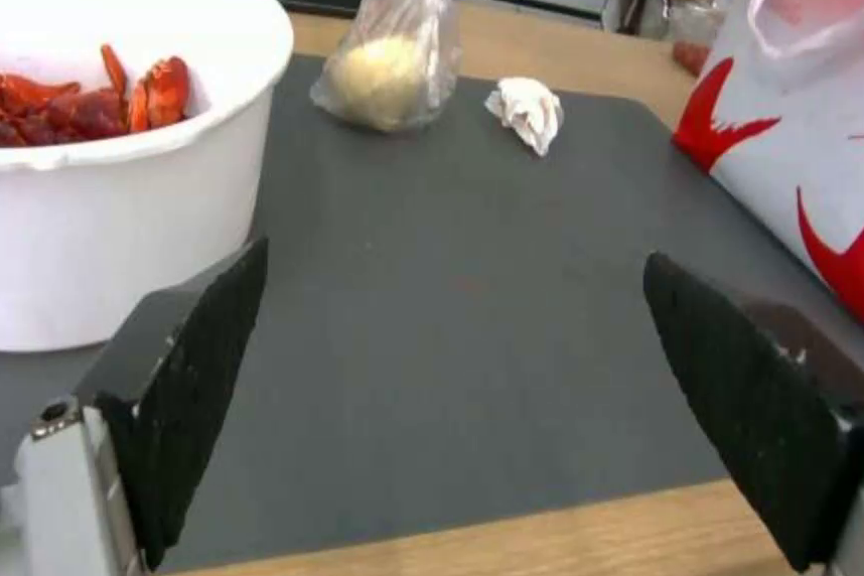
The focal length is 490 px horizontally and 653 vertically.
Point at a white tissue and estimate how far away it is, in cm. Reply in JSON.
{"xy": [526, 107], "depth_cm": 43.8}
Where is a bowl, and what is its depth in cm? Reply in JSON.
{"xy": [55, 235], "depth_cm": 17.6}
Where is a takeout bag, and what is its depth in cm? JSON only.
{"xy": [790, 119], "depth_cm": 40.6}
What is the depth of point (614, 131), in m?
0.543
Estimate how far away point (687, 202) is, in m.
0.462
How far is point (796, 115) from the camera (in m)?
0.402
